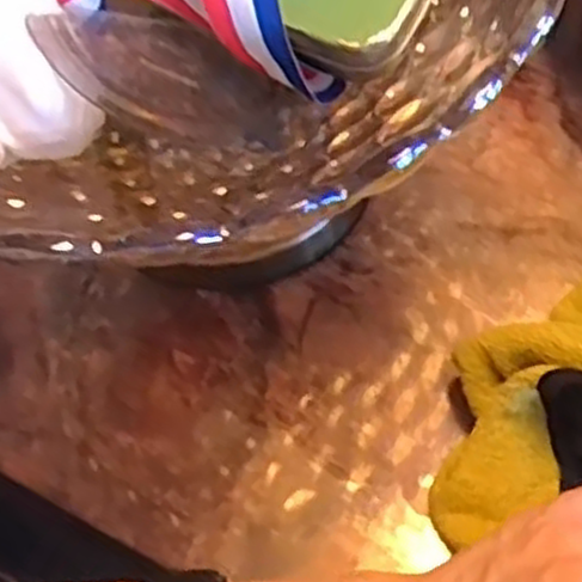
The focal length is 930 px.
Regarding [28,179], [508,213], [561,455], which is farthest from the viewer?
[508,213]

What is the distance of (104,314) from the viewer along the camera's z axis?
464mm

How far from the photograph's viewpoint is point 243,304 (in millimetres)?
454

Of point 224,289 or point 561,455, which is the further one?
point 224,289

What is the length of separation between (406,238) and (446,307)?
1.59 inches

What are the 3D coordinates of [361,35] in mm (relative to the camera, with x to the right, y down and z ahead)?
(24, -87, 316)

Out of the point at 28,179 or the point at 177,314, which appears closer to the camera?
the point at 28,179

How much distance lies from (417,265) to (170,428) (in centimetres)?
13.5

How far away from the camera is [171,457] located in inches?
16.32

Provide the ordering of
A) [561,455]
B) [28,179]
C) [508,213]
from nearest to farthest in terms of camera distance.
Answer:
[28,179]
[561,455]
[508,213]

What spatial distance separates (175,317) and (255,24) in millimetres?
177

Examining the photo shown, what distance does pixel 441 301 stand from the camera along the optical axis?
0.426 m

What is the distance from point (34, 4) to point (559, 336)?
0.731 feet

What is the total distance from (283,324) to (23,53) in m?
0.178

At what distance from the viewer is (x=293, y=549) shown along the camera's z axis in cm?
38.5

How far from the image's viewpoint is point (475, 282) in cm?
42.9

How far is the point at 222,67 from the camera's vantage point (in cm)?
36.6

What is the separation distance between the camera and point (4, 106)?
0.305 metres

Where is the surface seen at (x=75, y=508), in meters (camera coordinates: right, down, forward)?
(-0.090, 0.092, 0.411)

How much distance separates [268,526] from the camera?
38.8 cm

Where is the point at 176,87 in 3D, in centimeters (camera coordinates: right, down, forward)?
(-3.9, -7.1, 33.2)

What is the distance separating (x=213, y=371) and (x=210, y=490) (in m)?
0.059
